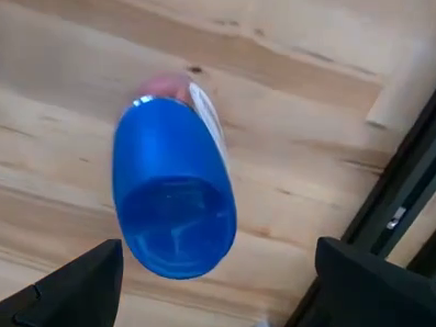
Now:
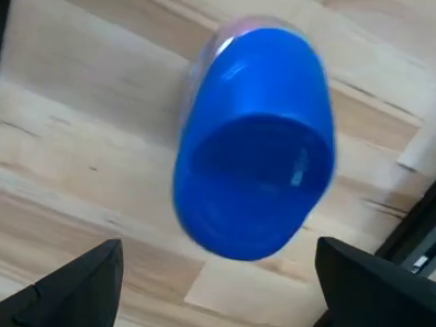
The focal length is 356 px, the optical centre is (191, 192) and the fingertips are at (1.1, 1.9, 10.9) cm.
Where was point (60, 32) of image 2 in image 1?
[39, 39]
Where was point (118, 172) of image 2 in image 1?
[106, 160]
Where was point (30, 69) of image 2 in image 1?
[16, 76]
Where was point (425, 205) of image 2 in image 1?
[399, 159]
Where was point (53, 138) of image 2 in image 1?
[46, 136]
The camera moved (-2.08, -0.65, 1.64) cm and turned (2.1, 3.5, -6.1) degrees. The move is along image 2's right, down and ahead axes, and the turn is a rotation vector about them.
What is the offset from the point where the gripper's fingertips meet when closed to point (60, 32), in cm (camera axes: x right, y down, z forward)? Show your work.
Match in image 1: (39, 39)
Lens distortion: small
With the camera's turn undone = (39, 39) rotated by (-2.1, -3.5, 6.1) degrees = (32, 34)
Shift in x = 32 - 60 = -28 px
Pixels from centre = 32 - 191 = -159 px
Depth = (focal length * move right - pixels from centre * move ahead) / shift = (356 * (-2.08) - (-159) * 1.64) / (-28) = (-740.48 - (-260.76)) / (-28) = -479.72 / (-28) = 17.1 cm
Right of the camera = (x - centre x) * depth / focal length = (60 - 191) * 17.1 / 356 = -6.3 cm
Down from the camera = (y - centre y) * depth / focal length = (32 - 192) * 17.1 / 356 = -7.7 cm
From the fingertips = (right, down, depth) - fingertips = (-6.3, -7.7, 17.1) - (1.1, 1.9, 10.9) = (-7.4, -9.6, 6.2) cm
Between the fingers? no
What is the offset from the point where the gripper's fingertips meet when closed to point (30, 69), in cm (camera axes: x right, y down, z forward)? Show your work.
Match in image 1: (16, 76)
Lens distortion: small
With the camera's turn undone = (16, 76) rotated by (-2.1, -3.5, 6.1) degrees = (4, 68)
Shift in x = 4 - 30 = -26 px
Pixels from centre = 4 - 191 = -187 px
Depth = (focal length * move right - pixels from centre * move ahead) / shift = (356 * (-2.08) - (-187) * 1.64) / (-26) = (-740.48 - (-306.68)) / (-26) = -433.8 / (-26) = 16.7 cm
Right of the camera = (x - centre x) * depth / focal length = (30 - 191) * 16.7 / 356 = -7.6 cm
Down from the camera = (y - centre y) * depth / focal length = (69 - 192) * 16.7 / 356 = -5.8 cm
From the fingertips = (right, down, depth) - fingertips = (-7.6, -5.8, 16.7) - (1.1, 1.9, 10.9) = (-8.7, -7.7, 5.8) cm
Between the fingers? no
